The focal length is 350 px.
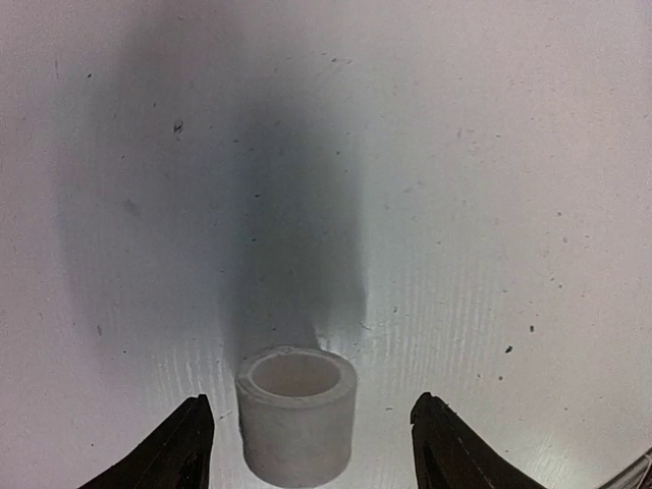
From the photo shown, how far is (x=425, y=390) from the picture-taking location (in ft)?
0.479

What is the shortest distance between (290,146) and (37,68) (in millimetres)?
114

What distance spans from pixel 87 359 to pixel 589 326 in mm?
267

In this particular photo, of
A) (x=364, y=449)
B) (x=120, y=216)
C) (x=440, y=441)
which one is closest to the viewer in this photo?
(x=440, y=441)

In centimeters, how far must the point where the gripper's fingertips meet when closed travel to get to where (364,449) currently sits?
7.7

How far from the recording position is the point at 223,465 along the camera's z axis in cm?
13.7

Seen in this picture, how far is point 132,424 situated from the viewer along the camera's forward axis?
12.7 cm

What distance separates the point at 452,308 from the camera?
141 mm

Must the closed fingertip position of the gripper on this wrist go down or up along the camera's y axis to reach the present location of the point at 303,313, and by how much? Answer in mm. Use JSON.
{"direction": "up", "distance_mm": 23}

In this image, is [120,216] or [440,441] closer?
[440,441]

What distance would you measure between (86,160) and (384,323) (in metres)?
0.134

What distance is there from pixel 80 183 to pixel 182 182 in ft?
0.139

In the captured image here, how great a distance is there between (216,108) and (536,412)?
9.22 inches

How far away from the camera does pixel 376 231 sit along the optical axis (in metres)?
0.130

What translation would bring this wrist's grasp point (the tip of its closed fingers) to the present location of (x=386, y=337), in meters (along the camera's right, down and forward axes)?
(0.028, -0.011, 0.044)

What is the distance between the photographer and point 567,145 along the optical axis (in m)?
0.139

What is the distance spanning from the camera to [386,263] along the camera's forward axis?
0.435 ft

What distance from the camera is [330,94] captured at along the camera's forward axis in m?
0.119

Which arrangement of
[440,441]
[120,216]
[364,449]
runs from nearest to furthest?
1. [440,441]
2. [120,216]
3. [364,449]

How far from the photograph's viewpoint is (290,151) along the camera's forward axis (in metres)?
0.120

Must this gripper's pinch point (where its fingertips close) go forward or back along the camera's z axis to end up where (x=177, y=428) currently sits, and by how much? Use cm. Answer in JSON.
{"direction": "back", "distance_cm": 2.2}

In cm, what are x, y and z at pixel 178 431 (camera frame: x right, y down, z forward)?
(-3.4, 4.7, 7.0)

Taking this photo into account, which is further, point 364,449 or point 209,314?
point 364,449

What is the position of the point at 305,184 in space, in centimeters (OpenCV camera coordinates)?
(-0.5, -1.9, 12.3)

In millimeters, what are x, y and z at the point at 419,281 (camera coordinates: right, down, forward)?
(41, 18, 136)

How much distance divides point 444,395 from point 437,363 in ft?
0.070
